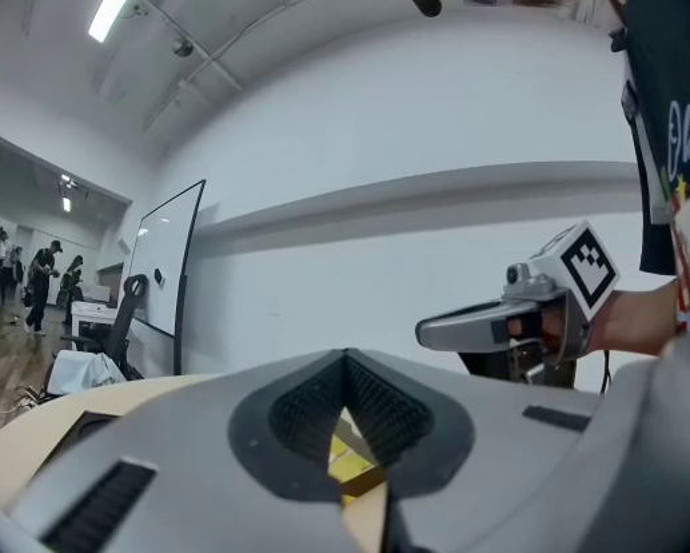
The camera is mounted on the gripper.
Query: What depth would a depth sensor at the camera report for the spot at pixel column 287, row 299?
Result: 0.967 meters
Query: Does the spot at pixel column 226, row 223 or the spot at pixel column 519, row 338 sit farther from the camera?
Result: the spot at pixel column 226, row 223
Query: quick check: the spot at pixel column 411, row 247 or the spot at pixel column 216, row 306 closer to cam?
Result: the spot at pixel column 411, row 247
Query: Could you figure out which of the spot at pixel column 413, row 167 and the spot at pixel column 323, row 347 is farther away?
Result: the spot at pixel column 323, row 347
